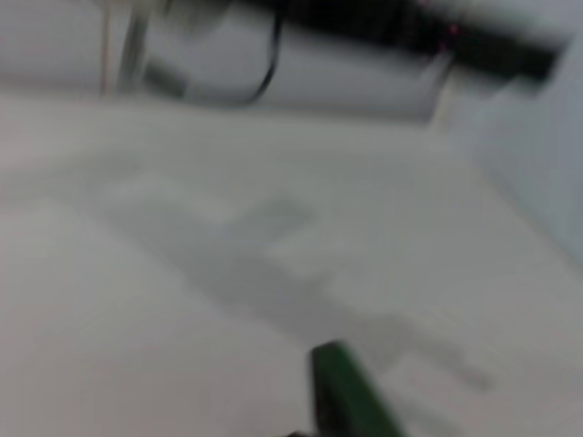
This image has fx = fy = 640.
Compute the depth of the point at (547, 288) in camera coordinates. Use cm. Approximately 49.7 cm.
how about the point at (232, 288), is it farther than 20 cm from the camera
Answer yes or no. Yes.
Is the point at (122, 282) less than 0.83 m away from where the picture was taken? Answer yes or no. Yes.
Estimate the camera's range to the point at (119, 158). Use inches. Approximately 21.6 in.
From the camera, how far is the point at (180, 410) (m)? Approximately 0.346 m.
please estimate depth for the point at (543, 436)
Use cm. Approximately 37.7 cm.
